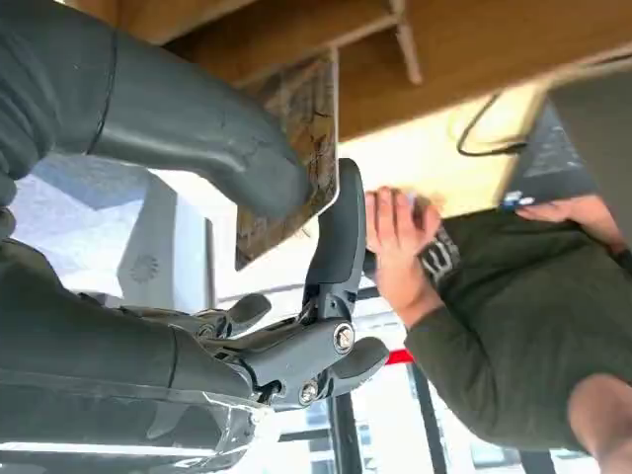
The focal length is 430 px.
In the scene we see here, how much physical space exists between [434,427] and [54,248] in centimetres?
265.3

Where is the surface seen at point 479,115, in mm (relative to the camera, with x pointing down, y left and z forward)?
(-109, -146, 384)

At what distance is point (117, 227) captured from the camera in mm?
2148

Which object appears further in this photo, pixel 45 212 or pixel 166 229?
pixel 45 212

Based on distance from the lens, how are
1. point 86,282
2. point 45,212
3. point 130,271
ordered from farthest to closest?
1. point 86,282
2. point 45,212
3. point 130,271

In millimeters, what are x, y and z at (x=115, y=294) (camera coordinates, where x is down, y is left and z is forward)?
(412, 1428, 3001)

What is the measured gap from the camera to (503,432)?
0.711 m

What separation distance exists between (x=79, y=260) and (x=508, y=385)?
2.431m

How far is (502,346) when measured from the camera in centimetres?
74.0

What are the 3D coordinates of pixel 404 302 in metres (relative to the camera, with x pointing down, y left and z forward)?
(0.119, -0.160, 0.776)

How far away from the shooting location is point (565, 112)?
353 mm

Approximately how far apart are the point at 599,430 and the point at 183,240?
114.0 centimetres

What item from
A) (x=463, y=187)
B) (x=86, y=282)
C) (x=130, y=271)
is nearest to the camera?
(x=463, y=187)

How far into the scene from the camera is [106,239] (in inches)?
88.58

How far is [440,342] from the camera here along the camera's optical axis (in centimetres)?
76.4

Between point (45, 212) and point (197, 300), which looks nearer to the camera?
point (197, 300)

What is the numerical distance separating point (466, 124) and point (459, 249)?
19.65 inches

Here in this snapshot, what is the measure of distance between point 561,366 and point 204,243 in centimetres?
115.5

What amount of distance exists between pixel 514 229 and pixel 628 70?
1.620 feet

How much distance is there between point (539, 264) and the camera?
0.780 meters

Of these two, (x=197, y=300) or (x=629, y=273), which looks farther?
(x=197, y=300)

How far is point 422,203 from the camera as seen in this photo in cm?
55.4

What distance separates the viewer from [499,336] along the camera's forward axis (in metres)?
0.747
